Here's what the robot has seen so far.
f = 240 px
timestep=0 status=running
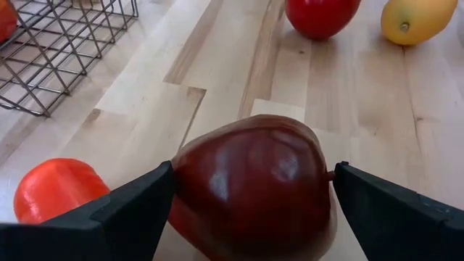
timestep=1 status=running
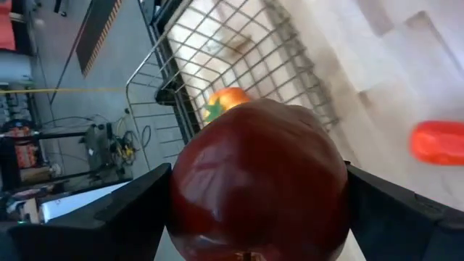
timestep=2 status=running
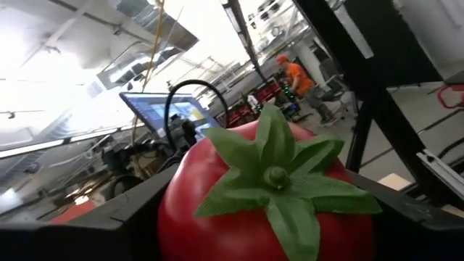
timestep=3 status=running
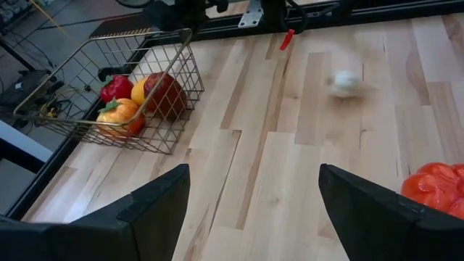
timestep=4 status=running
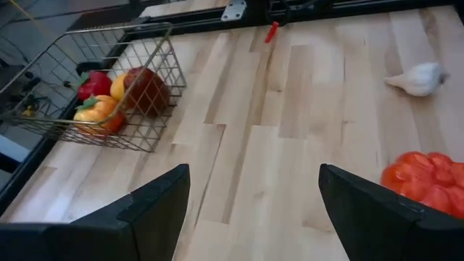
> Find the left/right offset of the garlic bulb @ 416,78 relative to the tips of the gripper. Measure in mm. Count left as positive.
-241
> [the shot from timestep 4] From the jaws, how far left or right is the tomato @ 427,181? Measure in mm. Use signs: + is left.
-169
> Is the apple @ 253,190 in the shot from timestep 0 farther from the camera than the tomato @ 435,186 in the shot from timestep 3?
nope
